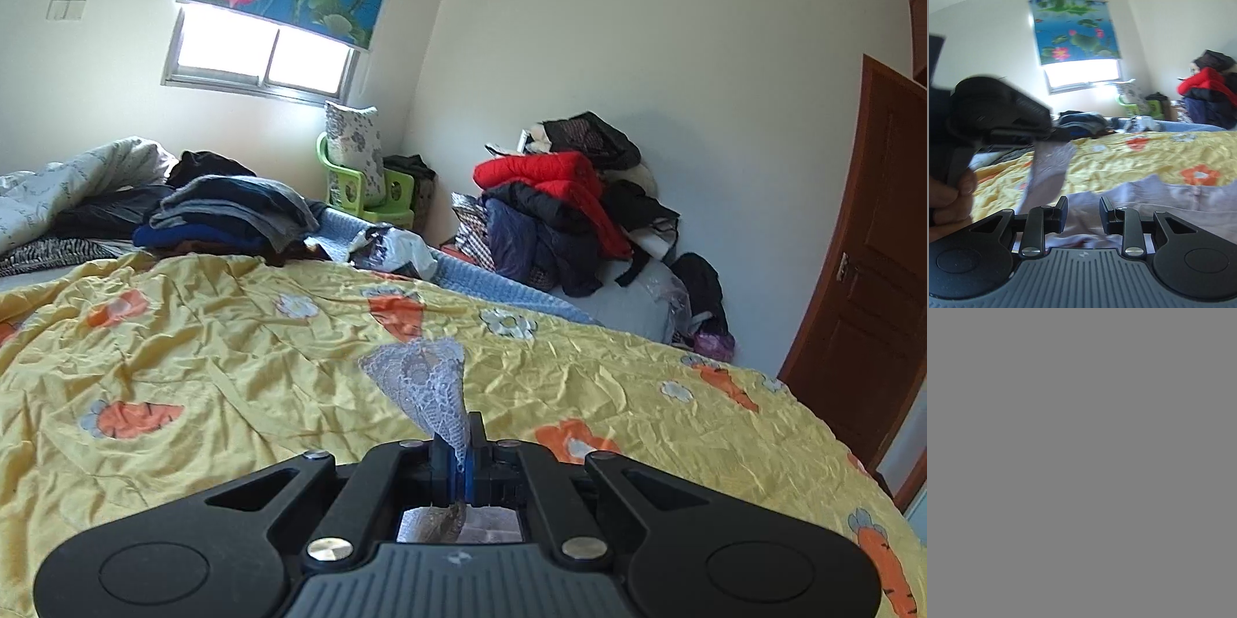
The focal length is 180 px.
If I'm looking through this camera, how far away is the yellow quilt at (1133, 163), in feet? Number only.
1.7
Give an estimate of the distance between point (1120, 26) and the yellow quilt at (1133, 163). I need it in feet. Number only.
9.1
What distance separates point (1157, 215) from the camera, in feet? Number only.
0.3
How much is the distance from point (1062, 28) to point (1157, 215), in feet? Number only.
8.6
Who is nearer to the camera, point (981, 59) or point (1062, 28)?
point (981, 59)
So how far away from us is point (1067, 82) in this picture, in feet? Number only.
7.4
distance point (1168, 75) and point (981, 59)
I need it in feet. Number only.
8.5
